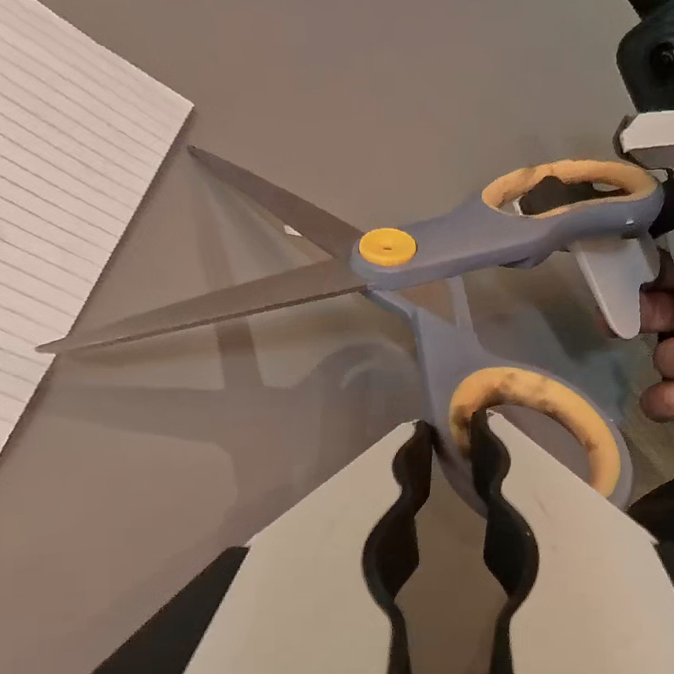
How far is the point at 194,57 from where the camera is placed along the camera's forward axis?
284 mm

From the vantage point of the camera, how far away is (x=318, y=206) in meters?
0.278

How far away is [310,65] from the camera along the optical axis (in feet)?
1.057

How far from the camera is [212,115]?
27.4 cm

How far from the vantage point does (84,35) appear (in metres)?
0.260

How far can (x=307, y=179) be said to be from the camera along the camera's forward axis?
28.5cm

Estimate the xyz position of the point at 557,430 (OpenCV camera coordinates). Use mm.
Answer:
(55, 24, 149)

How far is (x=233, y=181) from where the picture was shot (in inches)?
10.26

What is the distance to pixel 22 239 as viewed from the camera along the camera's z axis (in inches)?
8.25

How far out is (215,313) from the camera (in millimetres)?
192
